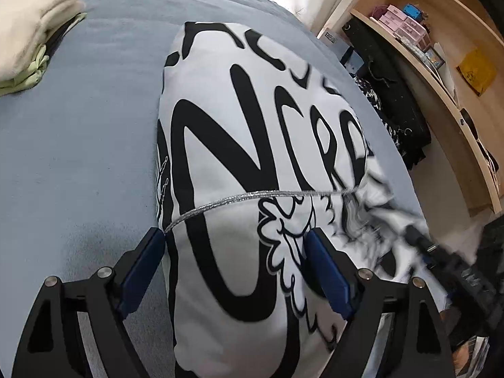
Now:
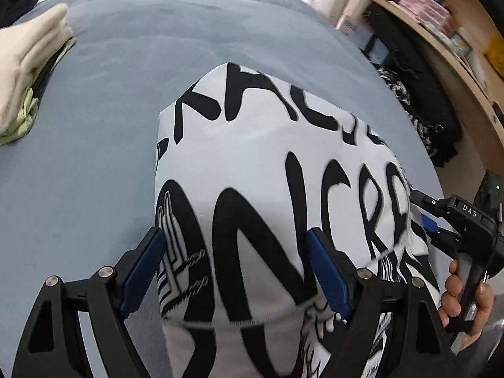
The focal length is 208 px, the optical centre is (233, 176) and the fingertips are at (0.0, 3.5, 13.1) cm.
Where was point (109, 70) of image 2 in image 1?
[120, 41]
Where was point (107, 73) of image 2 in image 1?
[118, 44]
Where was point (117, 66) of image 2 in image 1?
[128, 40]
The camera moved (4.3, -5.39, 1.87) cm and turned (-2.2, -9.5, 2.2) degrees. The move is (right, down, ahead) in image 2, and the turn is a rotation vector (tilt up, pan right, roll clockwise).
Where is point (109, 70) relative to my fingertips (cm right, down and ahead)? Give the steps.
Match in image 1: (120, 41)
Lens distortion: noticeable, but triangulation still works here
Corrected for the turn = (120, 41) rotated by (2.2, 9.5, -2.2) degrees = (154, 44)
Disparity in x = 154 − 109 = 45 px
Pixels from centre = 154 − 233 = -79 px
Depth = (focal length × move right − pixels from centre × move ahead) ÷ disparity = (208 × 4.3 − (-79) × 1.87) ÷ 45 = (894.4 − (-147.73)) ÷ 45 = 1042.13 ÷ 45 = 23.2 cm
Right of the camera ≈ -17.8 cm
Down from the camera ≈ -15.2 cm
Offset = (right, down, depth) − fingertips = (-17.8, -15.2, 23.2) − (0.0, 3.5, 13.1) = (-17.8, -18.7, 10.1) cm
If I closed now, would that point be between the fingertips? no
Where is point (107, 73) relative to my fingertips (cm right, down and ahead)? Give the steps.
Match in image 1: (118, 44)
Lens distortion: noticeable, but triangulation still works here
Corrected for the turn = (118, 44) rotated by (2.2, 9.5, -2.2) degrees = (153, 47)
Disparity in x = 153 − 107 = 46 px
Pixels from centre = 153 − 233 = -80 px
Depth = (focal length × move right − pixels from centre × move ahead) ÷ disparity = (208 × 4.3 − (-80) × 1.87) ÷ 46 = (894.4 − (-149.6)) ÷ 46 = 1044 ÷ 46 = 22.7 cm
Right of the camera ≈ -17.6 cm
Down from the camera ≈ -14.4 cm
Offset = (right, down, depth) − fingertips = (-17.6, -14.4, 22.7) − (0.0, 3.5, 13.1) = (-17.6, -17.9, 9.6) cm
If I closed now, would that point be between the fingertips? no
